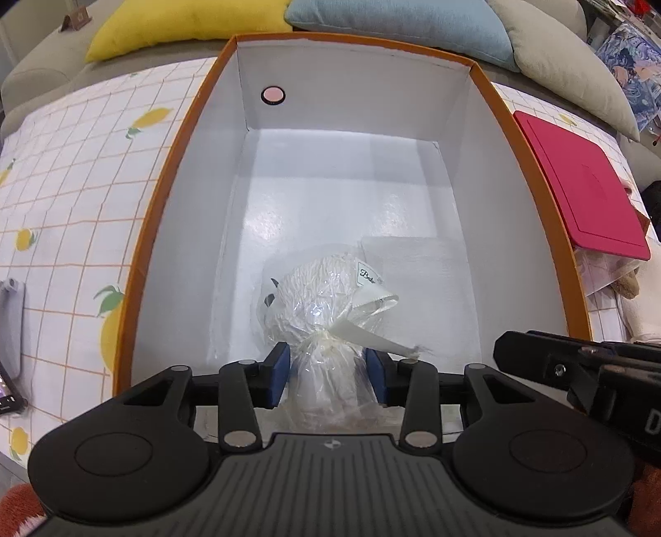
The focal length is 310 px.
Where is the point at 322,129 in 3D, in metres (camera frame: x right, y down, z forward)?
(-0.011, -0.152, 0.295)

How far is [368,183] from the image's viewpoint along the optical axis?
0.905ft

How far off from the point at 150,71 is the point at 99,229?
1.012 feet

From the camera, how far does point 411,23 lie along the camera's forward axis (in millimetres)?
364

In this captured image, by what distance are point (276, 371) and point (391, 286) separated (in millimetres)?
148

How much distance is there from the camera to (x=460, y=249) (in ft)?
0.835

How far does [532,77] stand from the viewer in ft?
1.318

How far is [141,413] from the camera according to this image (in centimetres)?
6.0

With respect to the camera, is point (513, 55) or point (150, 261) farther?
point (513, 55)

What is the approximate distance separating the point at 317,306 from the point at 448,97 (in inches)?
9.40

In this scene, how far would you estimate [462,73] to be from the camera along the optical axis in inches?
8.50

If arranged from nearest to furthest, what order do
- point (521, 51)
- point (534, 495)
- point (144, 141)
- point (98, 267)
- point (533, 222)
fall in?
1. point (534, 495)
2. point (533, 222)
3. point (98, 267)
4. point (144, 141)
5. point (521, 51)

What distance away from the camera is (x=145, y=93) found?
323mm

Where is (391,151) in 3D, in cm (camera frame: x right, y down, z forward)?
(6.0, -12.7, 29.3)

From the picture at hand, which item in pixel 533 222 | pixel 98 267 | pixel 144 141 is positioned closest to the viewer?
pixel 533 222

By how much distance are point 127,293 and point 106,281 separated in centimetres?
16.7

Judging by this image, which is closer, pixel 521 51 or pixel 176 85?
pixel 176 85

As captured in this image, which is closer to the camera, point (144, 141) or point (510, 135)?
point (510, 135)

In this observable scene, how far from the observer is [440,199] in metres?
0.275

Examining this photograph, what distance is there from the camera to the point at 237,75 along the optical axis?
0.218 metres

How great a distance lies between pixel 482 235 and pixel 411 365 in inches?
6.54

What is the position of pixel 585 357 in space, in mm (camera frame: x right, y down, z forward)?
(86, 28, 75)

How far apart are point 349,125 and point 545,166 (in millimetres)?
201
